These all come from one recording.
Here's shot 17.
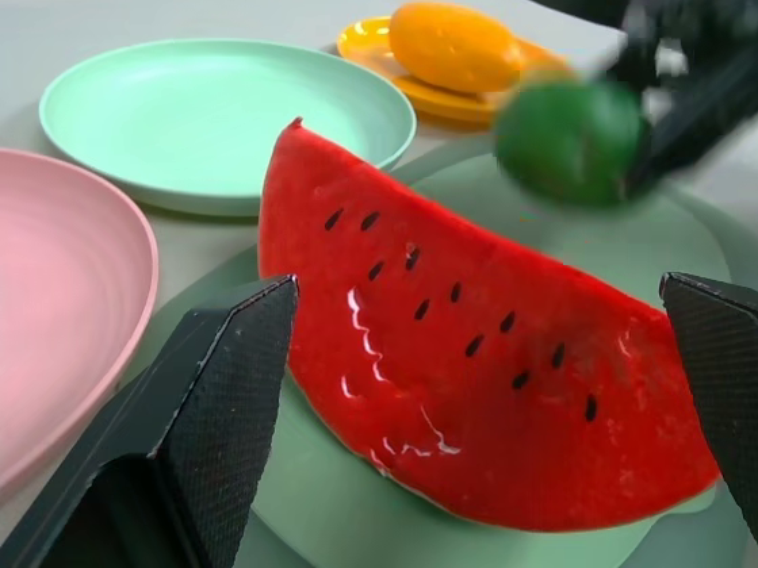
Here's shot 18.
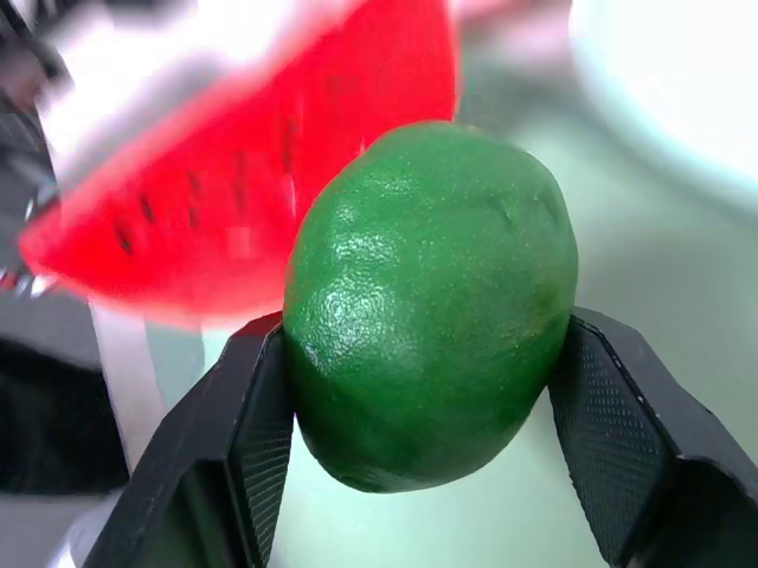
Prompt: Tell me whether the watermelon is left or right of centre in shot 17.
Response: right

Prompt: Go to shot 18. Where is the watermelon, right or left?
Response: left

